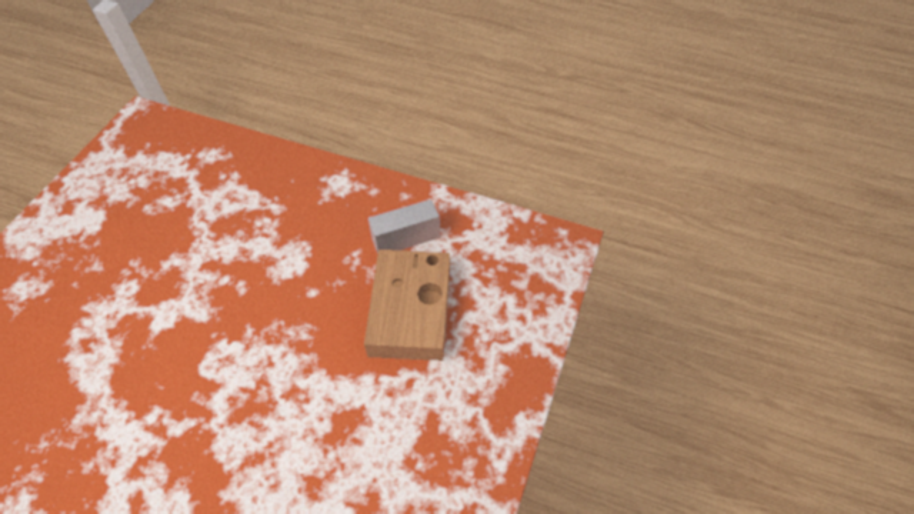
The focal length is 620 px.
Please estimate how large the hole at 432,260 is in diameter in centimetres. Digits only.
2.2
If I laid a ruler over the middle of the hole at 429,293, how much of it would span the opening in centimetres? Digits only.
4.2
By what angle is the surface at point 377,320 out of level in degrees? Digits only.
0
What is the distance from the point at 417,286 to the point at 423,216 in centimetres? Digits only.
13.3
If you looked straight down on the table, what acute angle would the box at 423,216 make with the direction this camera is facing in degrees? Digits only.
69
